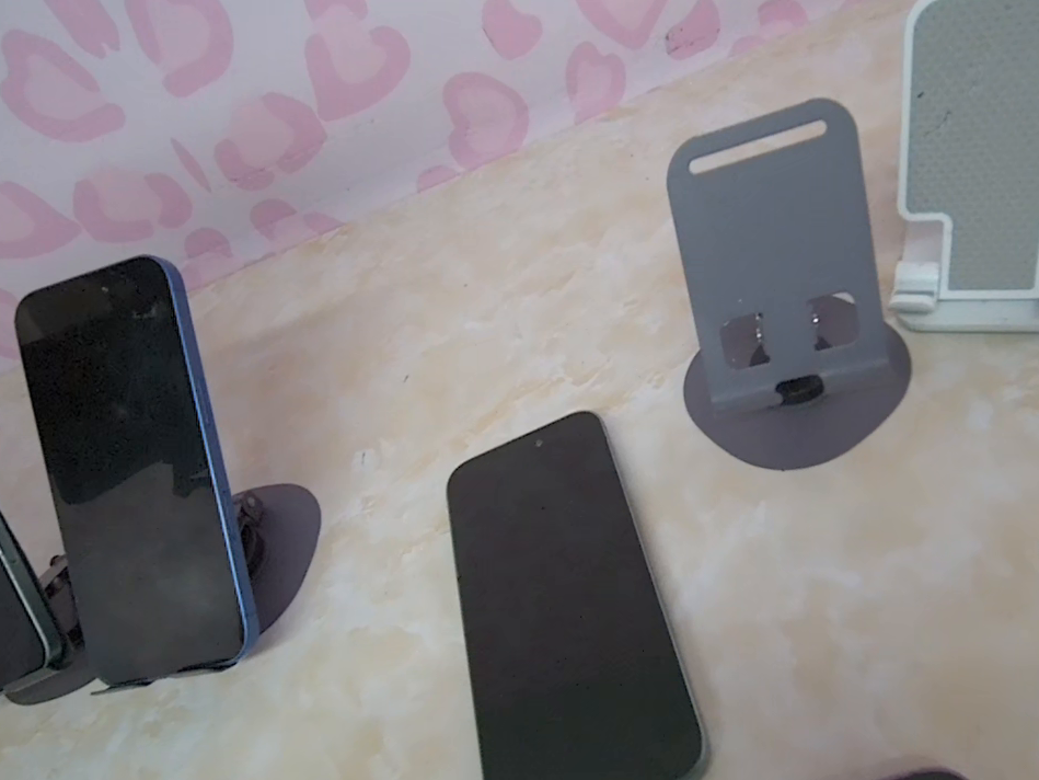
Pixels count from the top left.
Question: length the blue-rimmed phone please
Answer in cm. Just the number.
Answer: 14.5

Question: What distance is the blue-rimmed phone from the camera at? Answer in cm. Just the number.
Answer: 27.8

